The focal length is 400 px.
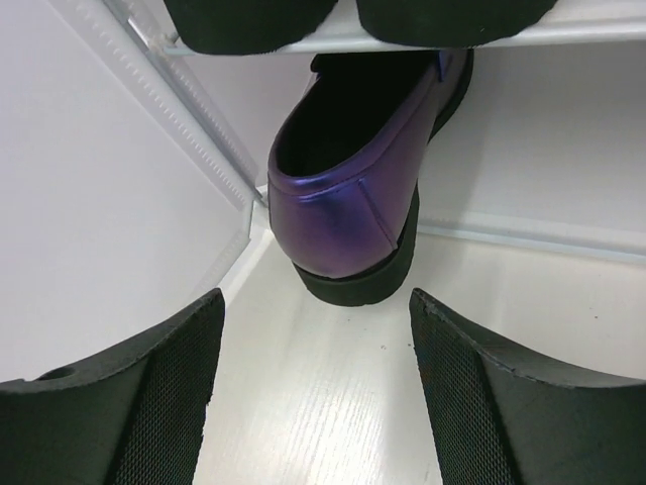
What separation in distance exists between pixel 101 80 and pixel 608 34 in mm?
202

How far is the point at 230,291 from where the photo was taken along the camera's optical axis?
30.9 centimetres

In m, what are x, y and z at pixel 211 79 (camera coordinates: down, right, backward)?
(-0.096, -0.064, -0.230)

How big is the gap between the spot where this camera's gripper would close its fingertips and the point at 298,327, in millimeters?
136

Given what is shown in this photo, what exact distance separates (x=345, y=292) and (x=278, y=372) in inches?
3.44

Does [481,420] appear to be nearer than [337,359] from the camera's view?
Yes

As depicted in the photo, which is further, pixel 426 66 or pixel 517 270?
pixel 517 270

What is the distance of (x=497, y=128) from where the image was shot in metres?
0.28

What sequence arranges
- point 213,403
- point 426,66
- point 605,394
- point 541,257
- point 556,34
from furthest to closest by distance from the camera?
1. point 213,403
2. point 541,257
3. point 426,66
4. point 556,34
5. point 605,394

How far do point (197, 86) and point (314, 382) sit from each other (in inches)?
7.65

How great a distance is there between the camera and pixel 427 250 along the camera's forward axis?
27.1cm

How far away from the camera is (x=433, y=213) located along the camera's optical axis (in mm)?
275

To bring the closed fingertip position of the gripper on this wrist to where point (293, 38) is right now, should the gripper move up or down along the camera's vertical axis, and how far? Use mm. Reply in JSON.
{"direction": "up", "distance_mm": 104}

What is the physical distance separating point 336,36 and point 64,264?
0.17 meters

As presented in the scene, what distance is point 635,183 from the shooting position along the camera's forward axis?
234 mm

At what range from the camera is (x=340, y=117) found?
0.22 metres

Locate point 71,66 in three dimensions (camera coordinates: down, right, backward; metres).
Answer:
(-0.077, -0.109, -0.170)

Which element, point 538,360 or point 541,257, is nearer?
point 538,360

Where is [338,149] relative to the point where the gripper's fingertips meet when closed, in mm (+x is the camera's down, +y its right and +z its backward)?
(-74, 12, -73)

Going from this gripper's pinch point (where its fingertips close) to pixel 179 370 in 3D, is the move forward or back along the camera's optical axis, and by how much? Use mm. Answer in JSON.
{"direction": "back", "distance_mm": 47}

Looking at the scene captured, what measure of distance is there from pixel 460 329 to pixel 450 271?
6.45 inches

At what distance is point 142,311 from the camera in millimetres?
258

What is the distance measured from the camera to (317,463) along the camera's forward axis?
23.7 cm

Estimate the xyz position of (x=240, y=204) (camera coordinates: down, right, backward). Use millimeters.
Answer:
(-27, -57, -279)

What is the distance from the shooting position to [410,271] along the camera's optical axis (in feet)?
0.88

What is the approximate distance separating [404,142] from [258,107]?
0.12 m

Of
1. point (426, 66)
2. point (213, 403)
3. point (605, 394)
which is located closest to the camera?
point (605, 394)
